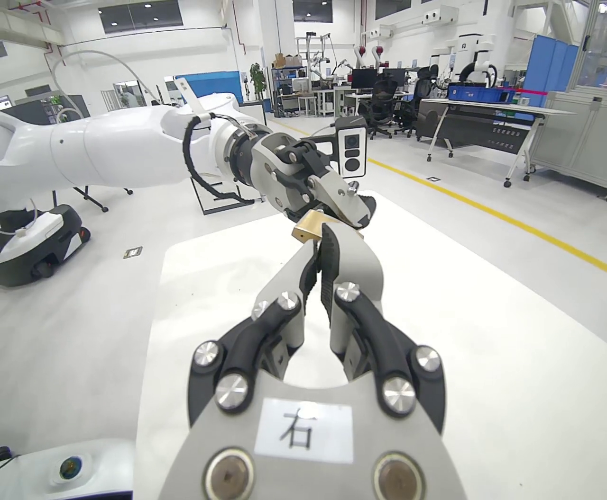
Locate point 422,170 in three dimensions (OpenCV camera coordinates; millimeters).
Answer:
(1527, -885, 2982)

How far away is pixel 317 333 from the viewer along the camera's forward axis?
0.33 m

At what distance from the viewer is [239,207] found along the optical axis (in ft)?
7.99

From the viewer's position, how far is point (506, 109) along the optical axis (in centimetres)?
220.2

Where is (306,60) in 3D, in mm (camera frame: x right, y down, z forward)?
(-40, -4647, 5765)

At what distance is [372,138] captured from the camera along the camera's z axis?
4830 mm

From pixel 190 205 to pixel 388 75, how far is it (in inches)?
177.79

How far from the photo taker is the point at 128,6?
4.17m

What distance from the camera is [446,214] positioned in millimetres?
2031

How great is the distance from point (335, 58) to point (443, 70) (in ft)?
10.19

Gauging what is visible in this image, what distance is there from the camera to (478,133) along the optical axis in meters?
2.69

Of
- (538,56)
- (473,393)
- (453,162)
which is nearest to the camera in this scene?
(473,393)

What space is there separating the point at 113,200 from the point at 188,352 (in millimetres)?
3896

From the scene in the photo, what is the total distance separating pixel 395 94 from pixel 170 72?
206.77 inches

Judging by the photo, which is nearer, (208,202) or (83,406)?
(83,406)

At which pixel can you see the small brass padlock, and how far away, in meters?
(309,227), 0.165 meters

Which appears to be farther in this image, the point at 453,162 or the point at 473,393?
the point at 453,162

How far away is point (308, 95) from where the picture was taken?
19.002 feet
